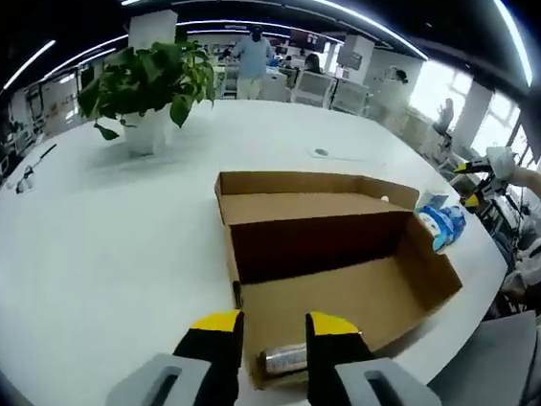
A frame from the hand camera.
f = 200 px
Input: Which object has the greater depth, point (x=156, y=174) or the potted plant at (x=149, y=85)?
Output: point (x=156, y=174)
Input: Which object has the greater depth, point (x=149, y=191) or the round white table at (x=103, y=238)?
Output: point (x=149, y=191)
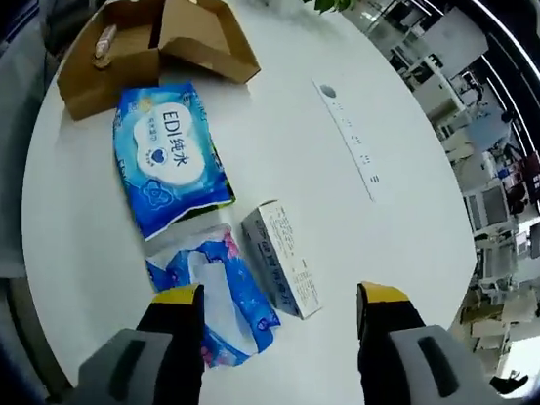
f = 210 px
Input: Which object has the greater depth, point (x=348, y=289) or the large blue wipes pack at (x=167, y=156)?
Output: point (x=348, y=289)
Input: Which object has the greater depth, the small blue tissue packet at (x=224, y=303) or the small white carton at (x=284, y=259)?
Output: small white carton
